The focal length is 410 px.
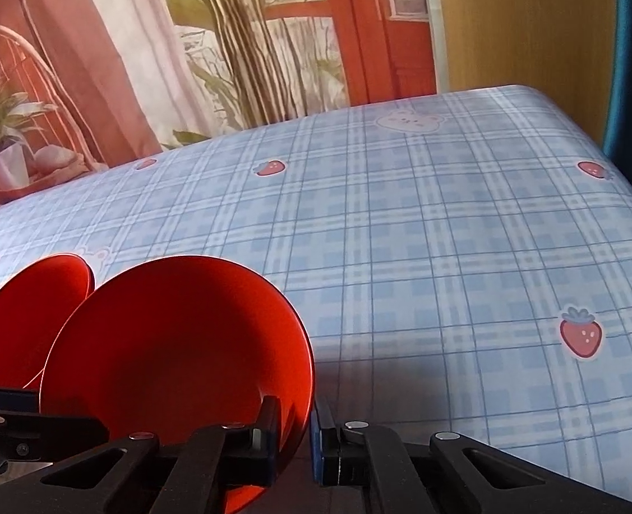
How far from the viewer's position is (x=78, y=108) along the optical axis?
0.547m

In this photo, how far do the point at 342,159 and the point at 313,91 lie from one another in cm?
19.1

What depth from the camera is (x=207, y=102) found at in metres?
0.534

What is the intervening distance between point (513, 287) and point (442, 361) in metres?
0.065

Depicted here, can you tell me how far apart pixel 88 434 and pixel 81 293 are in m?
0.141

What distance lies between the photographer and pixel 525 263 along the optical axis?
9.05 inches

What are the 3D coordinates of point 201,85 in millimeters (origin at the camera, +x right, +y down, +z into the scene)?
(-148, -233, 515)

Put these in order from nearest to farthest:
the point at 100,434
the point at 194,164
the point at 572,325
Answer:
1. the point at 100,434
2. the point at 572,325
3. the point at 194,164

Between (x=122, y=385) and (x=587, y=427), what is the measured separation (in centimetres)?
21.7

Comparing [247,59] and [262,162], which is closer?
[262,162]

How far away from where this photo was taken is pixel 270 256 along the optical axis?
28.3 centimetres

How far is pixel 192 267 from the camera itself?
0.578 feet

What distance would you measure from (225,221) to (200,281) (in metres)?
0.153

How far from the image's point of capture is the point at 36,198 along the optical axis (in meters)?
0.503

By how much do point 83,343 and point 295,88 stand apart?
43.2 cm

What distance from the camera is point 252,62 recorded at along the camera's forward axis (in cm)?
48.7

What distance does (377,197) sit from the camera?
11.99 inches

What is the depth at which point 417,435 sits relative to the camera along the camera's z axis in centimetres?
17.2

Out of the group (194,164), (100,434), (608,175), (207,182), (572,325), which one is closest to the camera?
(100,434)

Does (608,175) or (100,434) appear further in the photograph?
(608,175)

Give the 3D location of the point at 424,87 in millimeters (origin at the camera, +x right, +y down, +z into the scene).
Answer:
(129, -203, 458)

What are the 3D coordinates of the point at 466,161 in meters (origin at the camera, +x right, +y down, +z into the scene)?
(0.121, -0.079, 0.318)

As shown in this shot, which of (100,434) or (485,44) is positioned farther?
(485,44)
